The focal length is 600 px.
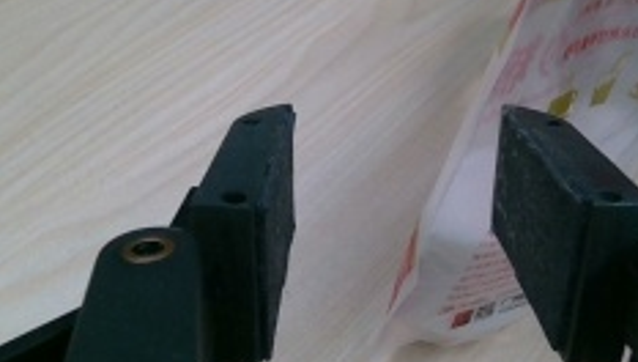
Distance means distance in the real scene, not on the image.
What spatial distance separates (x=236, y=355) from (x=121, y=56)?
0.270 m

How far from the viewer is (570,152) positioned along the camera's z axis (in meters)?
0.092

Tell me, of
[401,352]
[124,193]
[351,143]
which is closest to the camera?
[401,352]

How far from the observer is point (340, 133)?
30.0 cm

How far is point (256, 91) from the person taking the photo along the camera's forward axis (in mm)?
314

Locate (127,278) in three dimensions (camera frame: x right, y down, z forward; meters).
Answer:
(-0.022, 0.011, 0.071)

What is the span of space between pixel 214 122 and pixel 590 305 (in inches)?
9.45

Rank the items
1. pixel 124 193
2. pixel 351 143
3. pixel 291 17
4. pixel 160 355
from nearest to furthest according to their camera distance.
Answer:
pixel 160 355 → pixel 124 193 → pixel 351 143 → pixel 291 17

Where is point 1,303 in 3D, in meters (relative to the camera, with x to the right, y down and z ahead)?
(-0.121, 0.047, 0.238)

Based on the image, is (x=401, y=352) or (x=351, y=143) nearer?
(x=401, y=352)

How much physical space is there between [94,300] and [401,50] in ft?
0.971

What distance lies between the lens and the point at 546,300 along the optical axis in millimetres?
89

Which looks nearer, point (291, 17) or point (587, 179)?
point (587, 179)

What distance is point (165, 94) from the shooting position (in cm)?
30.8

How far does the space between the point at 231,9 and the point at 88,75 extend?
90 millimetres

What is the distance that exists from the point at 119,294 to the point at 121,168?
0.222 metres

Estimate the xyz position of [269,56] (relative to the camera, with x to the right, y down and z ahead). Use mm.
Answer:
(-27, -69, 331)

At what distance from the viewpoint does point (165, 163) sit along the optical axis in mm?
282

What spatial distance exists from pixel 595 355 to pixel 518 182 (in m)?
0.030

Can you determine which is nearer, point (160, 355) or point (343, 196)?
point (160, 355)

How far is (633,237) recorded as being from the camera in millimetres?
77

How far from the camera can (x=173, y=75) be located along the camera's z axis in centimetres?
31.7

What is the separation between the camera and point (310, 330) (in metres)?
0.238
